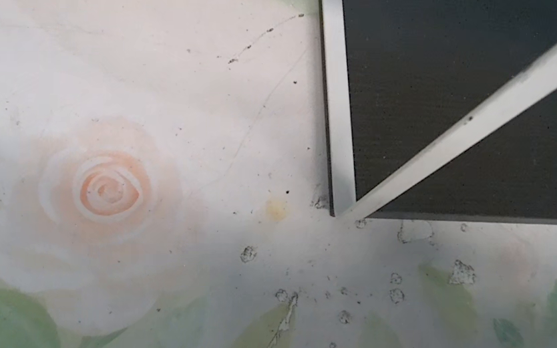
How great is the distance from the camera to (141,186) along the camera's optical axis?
0.715 feet

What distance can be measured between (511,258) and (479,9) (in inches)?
5.73

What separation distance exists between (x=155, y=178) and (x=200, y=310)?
0.209ft

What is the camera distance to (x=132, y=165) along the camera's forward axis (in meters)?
0.220

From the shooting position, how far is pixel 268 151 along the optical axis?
238 mm

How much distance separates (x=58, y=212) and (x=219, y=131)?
84 millimetres

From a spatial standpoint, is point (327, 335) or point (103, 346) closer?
point (103, 346)

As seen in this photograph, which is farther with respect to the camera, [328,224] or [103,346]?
[328,224]

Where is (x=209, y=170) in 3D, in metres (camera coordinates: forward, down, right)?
(0.228, -0.001, -0.035)

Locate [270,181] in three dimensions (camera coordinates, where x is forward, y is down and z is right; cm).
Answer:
(23.3, 0.5, -0.4)

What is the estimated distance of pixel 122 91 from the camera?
0.229 metres

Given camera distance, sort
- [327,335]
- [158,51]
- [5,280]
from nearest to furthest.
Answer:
[5,280], [327,335], [158,51]

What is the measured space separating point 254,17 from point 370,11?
2.69 inches

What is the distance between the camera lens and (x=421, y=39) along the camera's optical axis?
10.59 inches

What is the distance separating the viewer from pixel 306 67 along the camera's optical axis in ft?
0.845

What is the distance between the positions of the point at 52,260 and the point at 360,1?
0.682 ft

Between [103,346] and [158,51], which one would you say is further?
[158,51]

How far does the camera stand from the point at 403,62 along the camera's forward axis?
0.261m

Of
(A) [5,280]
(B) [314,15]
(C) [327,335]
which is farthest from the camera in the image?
(B) [314,15]

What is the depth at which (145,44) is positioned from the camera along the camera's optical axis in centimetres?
24.0

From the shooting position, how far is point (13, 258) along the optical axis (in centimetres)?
19.6

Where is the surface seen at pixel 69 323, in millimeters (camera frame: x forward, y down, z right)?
(194, 62, -92)

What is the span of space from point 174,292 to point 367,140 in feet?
0.403
